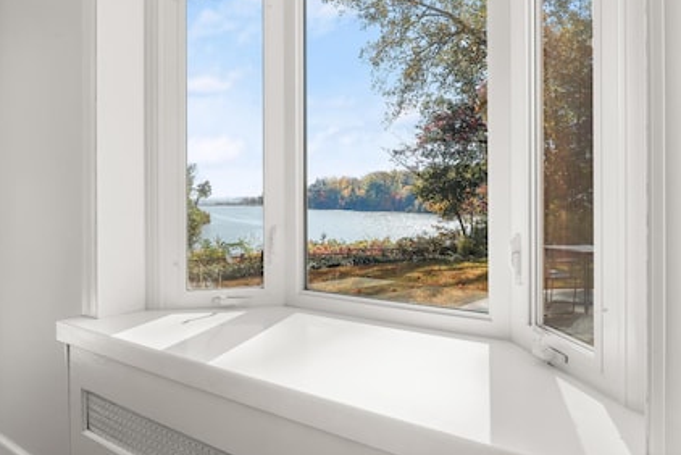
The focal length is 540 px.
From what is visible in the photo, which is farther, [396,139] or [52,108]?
[52,108]

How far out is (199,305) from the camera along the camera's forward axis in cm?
194

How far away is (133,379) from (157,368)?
0.16m

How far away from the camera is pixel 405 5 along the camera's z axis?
1.58 m

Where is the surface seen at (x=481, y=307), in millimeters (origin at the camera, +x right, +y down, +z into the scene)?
(388, 217, 1481)

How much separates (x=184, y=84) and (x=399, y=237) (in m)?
0.93

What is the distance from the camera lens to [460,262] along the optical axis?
4.99 ft

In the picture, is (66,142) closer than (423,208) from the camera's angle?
No

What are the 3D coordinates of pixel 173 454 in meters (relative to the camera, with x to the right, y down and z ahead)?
(-0.42, 0.58, 1.44)

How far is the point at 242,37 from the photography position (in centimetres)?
189

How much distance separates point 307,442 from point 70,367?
3.44 ft

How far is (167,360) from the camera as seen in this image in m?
1.41

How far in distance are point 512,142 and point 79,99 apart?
141 cm

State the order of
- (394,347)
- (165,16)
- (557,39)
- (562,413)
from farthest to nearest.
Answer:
1. (165,16)
2. (394,347)
3. (557,39)
4. (562,413)

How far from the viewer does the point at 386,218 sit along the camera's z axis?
1.68 metres

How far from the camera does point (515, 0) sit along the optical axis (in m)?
1.30

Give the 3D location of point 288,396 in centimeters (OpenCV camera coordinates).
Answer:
(-10, 34, 113)

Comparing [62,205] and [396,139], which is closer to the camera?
[396,139]

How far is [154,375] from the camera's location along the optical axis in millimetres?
1474

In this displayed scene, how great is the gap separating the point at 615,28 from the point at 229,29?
4.38 feet

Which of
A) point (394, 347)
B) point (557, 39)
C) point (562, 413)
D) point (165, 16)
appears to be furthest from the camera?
point (165, 16)

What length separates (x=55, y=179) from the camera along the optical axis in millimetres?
1952

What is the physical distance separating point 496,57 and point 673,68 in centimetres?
74
